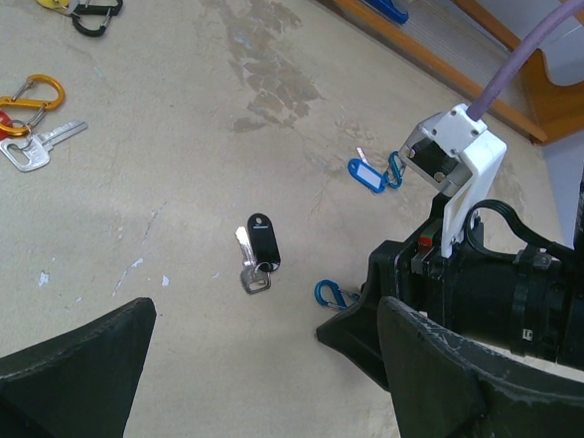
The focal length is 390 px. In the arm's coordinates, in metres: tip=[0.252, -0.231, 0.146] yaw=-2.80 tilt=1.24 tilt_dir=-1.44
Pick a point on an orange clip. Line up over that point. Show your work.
Orange clip: pixel (4, 101)
Spot straight below the gripper: (167, 338)
Error right in the picture: about -0.117 m
Error up in the picture: about 0.132 m
Picture right, in the arm's axes = (cos(yaw), sin(yaw)) = (cos(-2.80), sin(-2.80)) = (-0.942, -0.335)
Picture up, in the arm's axes = (-sin(yaw), cos(yaw)) = (0.335, -0.942)
Move = error right * picture right + error up * picture up = -0.117 * (-0.942, -0.335) + 0.132 * (0.335, -0.942) = (0.154, -0.085) m
New position = tip + move = (0.252, -0.231) + (0.154, -0.085) = (0.406, -0.316) m
Length of the move = sqrt(0.154^2 + (-0.085)^2) = 0.176 m
Lined up before moving (within 0.02 m)? 0.176 >= 0.02, so no
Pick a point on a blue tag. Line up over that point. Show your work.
Blue tag: pixel (364, 173)
Spot straight below the gripper: (167, 338)
Error right in the picture: about 0.179 m
Error up in the picture: about 0.173 m
Picture right, in the arm's axes = (cos(yaw), sin(yaw)) = (cos(-2.80), sin(-2.80)) = (-0.942, -0.335)
Picture up, in the arm's axes = (-sin(yaw), cos(yaw)) = (0.335, -0.942)
Move = error right * picture right + error up * picture up = 0.179 * (-0.942, -0.335) + 0.173 * (0.335, -0.942) = (-0.111, -0.223) m
New position = tip + move = (0.252, -0.231) + (-0.111, -0.223) = (0.141, -0.454) m
Length of the move = sqrt((-0.111)^2 + (-0.223)^2) = 0.249 m
Lined up before moving (within 0.02 m)? 0.249 >= 0.02, so no
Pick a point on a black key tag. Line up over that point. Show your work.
Black key tag: pixel (259, 225)
Spot straight below the gripper: (167, 338)
Error right in the picture: about 0.063 m
Error up in the picture: about 0.091 m
Picture right, in the arm's axes = (cos(yaw), sin(yaw)) = (cos(-2.80), sin(-2.80)) = (-0.942, -0.335)
Picture up, in the arm's axes = (-sin(yaw), cos(yaw)) = (0.335, -0.942)
Move = error right * picture right + error up * picture up = 0.063 * (-0.942, -0.335) + 0.091 * (0.335, -0.942) = (-0.029, -0.107) m
New position = tip + move = (0.252, -0.231) + (-0.029, -0.107) = (0.223, -0.338) m
Length of the move = sqrt((-0.029)^2 + (-0.107)^2) = 0.111 m
Lined up before moving (within 0.02 m)? 0.111 >= 0.02, so no
